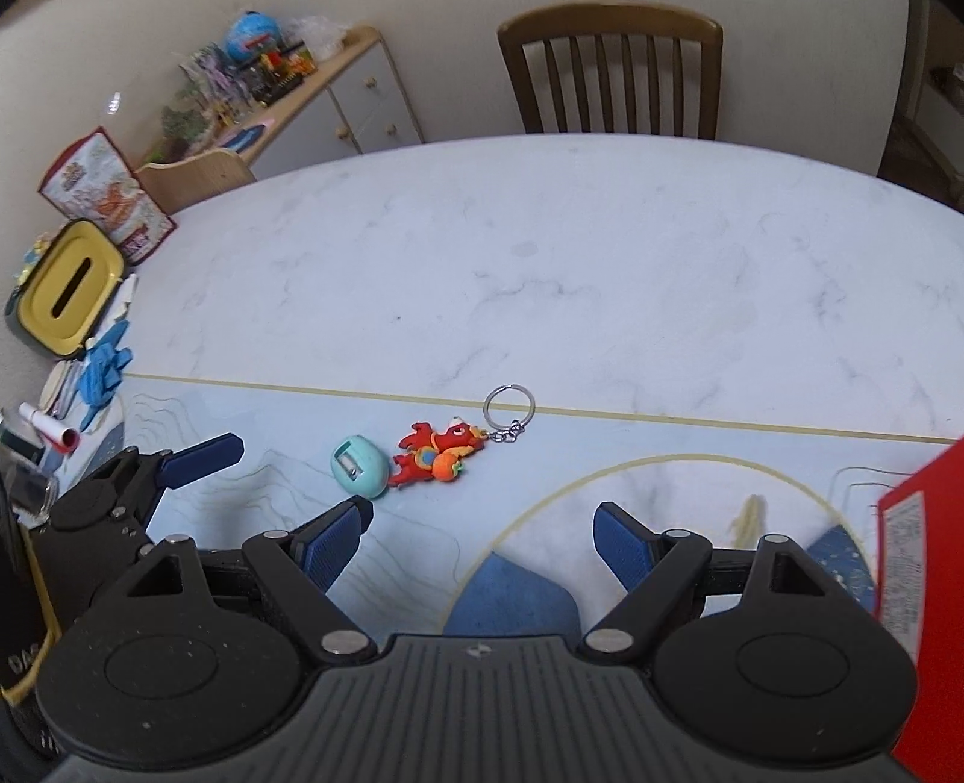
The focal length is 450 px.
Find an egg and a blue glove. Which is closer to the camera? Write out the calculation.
Egg: at (359, 467), depth ≈ 24.4 cm
Blue glove: at (105, 368), depth ≈ 38.1 cm
Compare the depths: 24.4 < 38.1
Answer: egg
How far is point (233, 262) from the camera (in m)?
0.43
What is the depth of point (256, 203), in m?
0.49
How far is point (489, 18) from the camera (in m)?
0.73
